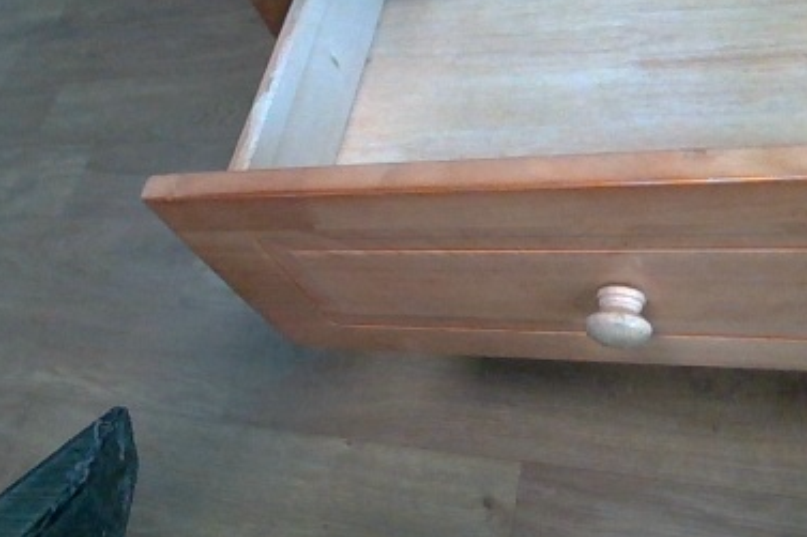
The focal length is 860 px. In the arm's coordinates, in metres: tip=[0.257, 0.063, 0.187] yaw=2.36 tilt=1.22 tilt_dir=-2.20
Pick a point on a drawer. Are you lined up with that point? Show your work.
Drawer: at (656, 277)
Going straight down, the gripper lands: below the picture
Offset right in the picture ≈ 0.020 m
Offset up in the picture ≈ 0.140 m
Picture right, in the arm's axes = (cos(yaw), sin(yaw)) = (cos(2.36), sin(2.36)) = (-0.710, 0.704)
Picture up, in the arm's axes = (-sin(yaw), cos(yaw)) = (-0.704, -0.710)
Move = offset right * picture right + offset up * picture up = 0.020 * (-0.710, 0.704) + 0.140 * (-0.704, -0.710) = (-0.113, -0.085) m
Goal = tip + move = (0.257, 0.063) + (-0.113, -0.085) = (0.144, -0.022) m
Distance to move = sqrt((-0.113)^2 + (-0.085)^2) = 0.141 m
Lined up (within 0.02 m)? 0.141 >= 0.02, so no
